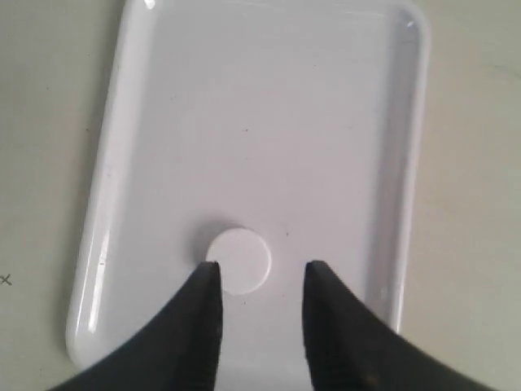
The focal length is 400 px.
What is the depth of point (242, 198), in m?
0.251
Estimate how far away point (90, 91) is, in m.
0.260
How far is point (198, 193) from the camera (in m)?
0.252
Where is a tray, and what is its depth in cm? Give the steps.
Location: (264, 117)
Endpoints: (94, 172), (411, 207)
Apparent span = sqrt((411 - 94)^2 + (207 - 172)^2) = 319 px
Real span: about 19.4 cm
Distance from the camera = focal length * real span / apparent span = 400 * 19.4 / 319 = 24.3 cm
